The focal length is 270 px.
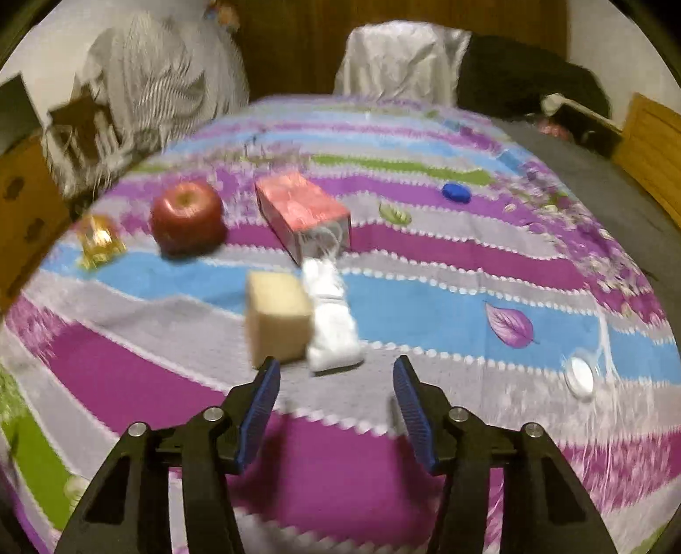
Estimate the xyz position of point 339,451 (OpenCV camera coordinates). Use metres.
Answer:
(0.000, 0.078, 0.103)

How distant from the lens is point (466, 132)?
48.0 cm

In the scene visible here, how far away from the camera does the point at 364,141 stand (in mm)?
419

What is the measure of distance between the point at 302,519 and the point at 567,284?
0.857ft

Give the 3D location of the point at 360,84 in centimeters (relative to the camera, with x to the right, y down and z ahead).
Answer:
(10.2, -95.6, 109.3)

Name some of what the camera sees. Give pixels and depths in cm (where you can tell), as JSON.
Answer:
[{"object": "tan cardboard block", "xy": [279, 318], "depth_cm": 12.6}, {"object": "crumpled white tissue", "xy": [330, 318], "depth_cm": 14.4}, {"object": "pink carton", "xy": [303, 212], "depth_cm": 19.9}, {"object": "red apple", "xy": [186, 218], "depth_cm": 19.8}, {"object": "white lid", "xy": [579, 375]}, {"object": "blue bottle cap", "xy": [457, 191], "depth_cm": 28.2}]

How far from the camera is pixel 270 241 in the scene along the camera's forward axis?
0.728ft

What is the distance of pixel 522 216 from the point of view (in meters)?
0.26

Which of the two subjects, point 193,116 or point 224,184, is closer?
point 224,184

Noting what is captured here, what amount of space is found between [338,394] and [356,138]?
43.4cm

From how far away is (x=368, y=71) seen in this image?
1.05 meters

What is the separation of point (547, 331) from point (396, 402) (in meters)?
0.13

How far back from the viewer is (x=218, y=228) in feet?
0.74

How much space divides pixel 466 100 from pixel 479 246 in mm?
1345

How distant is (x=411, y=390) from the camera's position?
0.09 m

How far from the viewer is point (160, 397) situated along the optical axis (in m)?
0.12

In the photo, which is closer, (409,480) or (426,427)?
(426,427)

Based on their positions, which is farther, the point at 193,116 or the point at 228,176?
the point at 193,116
